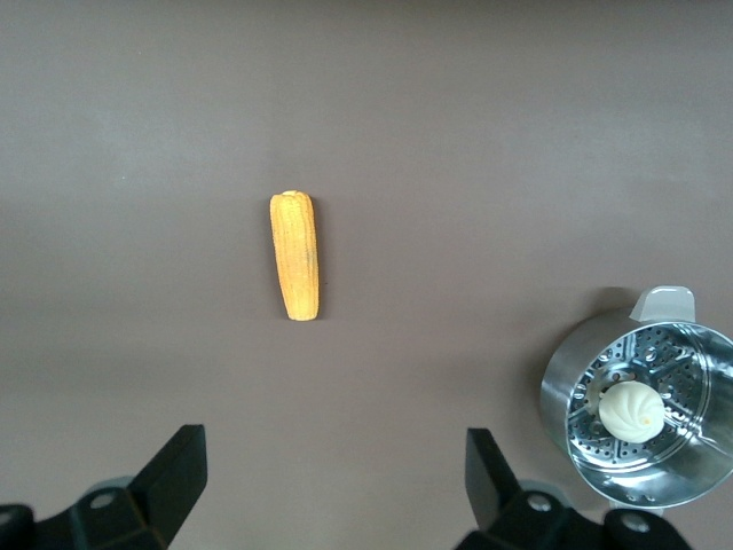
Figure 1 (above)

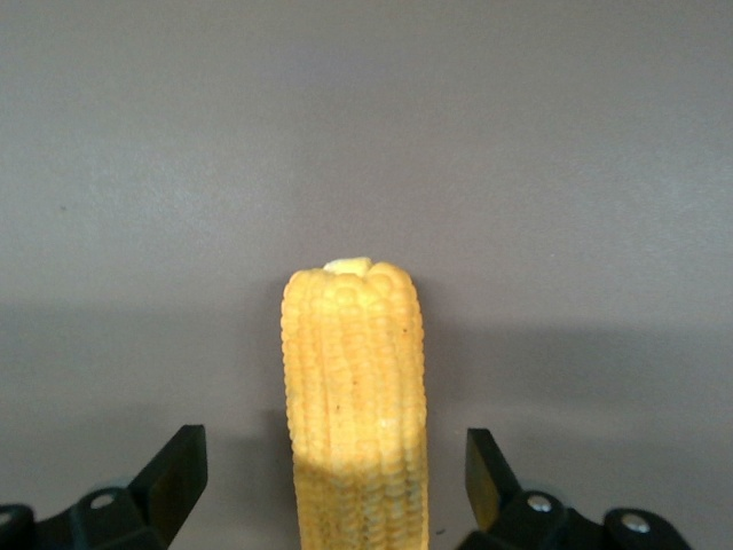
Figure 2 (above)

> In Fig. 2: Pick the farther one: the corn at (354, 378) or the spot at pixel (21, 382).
The spot at pixel (21, 382)
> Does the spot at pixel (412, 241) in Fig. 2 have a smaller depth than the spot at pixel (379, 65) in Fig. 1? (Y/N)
Y
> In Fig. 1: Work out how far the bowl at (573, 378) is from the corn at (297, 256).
14.0 in
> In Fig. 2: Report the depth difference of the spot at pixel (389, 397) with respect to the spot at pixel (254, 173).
-1.7 in
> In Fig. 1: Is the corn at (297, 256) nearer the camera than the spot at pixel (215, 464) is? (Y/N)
Y
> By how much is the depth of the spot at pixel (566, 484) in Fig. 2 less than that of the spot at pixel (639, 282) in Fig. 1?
15.5 in
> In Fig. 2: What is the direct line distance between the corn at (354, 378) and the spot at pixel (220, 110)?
4.9 in
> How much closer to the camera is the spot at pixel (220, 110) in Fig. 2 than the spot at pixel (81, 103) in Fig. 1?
13.3 in
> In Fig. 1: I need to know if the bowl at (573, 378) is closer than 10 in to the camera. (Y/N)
N
